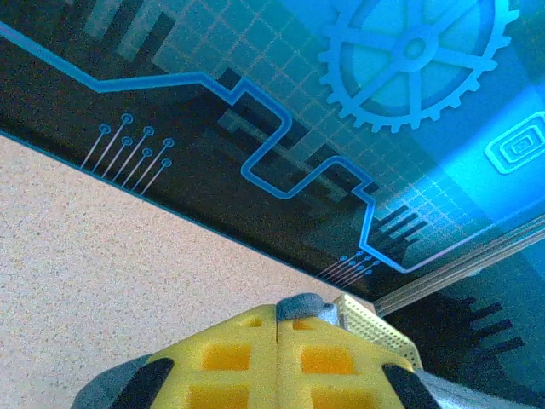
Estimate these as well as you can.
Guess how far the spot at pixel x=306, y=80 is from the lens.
Around 506mm.
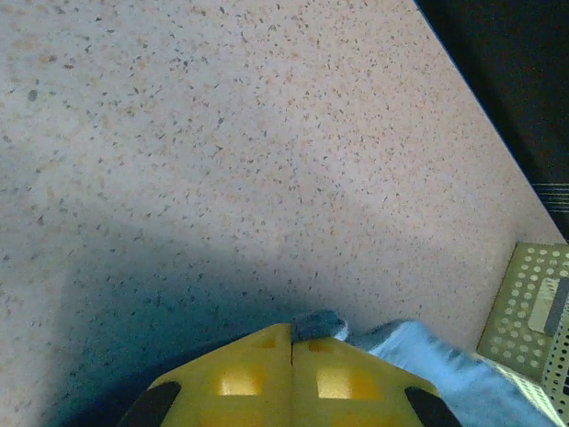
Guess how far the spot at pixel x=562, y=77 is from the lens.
Around 375mm.
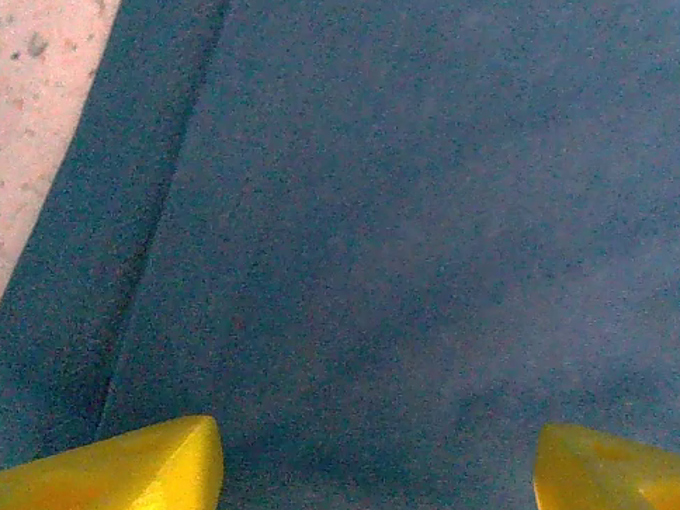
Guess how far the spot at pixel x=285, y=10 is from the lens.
Around 101mm.
